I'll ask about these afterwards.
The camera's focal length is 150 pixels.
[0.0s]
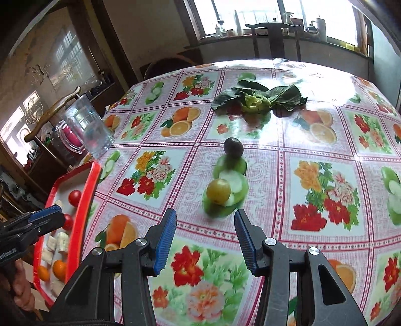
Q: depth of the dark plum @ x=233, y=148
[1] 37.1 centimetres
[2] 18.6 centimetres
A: 2
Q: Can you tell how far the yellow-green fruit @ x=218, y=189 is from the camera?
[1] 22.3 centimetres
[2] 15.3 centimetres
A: 2
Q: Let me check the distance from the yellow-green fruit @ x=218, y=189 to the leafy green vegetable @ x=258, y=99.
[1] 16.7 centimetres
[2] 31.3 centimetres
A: 1
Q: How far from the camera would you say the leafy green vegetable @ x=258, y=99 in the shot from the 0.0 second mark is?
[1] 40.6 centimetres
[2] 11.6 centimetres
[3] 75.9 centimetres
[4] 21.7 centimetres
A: 4
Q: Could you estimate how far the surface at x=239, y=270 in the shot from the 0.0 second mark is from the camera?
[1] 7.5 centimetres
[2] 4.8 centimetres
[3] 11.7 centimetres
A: 3
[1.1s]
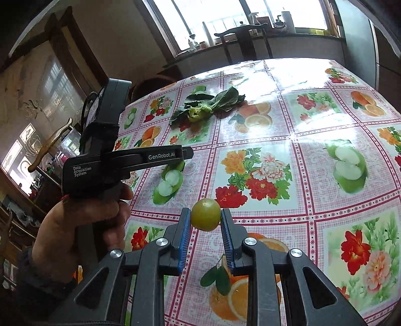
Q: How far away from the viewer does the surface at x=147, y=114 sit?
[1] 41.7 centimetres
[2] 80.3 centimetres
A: 1
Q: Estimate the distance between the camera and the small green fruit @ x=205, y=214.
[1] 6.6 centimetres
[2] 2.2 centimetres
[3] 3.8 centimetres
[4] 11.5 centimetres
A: 4
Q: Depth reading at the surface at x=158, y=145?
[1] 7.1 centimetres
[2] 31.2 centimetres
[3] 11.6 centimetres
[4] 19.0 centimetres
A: 2
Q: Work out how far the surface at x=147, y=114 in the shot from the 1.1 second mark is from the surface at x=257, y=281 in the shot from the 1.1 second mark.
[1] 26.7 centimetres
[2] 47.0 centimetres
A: 2
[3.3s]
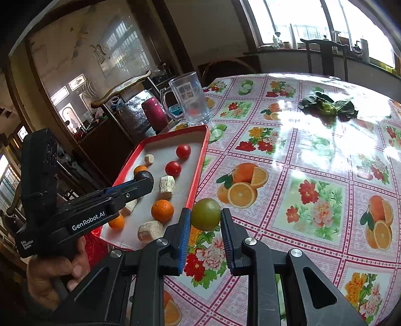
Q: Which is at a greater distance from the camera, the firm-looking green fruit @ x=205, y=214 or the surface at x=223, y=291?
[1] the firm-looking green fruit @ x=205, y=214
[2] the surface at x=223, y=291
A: 2
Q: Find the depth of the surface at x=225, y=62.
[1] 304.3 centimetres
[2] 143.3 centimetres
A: 2
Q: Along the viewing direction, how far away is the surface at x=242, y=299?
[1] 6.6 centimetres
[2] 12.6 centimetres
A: 2
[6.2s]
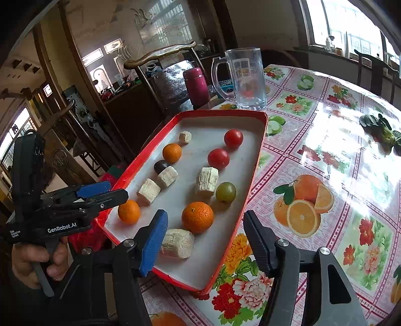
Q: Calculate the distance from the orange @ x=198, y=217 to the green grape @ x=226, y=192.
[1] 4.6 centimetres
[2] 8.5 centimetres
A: 1
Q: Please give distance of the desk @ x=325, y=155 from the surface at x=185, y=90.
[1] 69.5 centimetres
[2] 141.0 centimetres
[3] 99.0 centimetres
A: 1
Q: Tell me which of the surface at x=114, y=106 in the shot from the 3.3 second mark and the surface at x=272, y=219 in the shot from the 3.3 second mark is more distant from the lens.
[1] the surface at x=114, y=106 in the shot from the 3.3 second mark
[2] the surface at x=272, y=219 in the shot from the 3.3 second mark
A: 1
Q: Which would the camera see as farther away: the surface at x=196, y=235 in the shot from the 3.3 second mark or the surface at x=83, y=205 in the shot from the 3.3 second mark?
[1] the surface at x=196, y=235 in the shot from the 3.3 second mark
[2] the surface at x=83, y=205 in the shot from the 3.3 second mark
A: 1
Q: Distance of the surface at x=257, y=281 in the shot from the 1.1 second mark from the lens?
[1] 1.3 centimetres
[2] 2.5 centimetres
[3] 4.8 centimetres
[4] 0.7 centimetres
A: 3
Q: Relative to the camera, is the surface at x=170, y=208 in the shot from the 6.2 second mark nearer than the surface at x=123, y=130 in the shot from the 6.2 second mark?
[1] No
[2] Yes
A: 2
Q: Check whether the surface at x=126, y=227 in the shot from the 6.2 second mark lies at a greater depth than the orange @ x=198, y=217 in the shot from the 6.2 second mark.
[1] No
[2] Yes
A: 2
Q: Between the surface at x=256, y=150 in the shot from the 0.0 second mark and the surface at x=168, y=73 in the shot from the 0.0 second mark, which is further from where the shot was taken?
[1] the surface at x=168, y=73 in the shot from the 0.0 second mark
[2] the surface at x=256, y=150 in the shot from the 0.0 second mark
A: 1
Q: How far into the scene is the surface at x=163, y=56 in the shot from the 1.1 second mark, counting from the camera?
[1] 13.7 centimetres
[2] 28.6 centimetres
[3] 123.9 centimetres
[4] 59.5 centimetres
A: 3
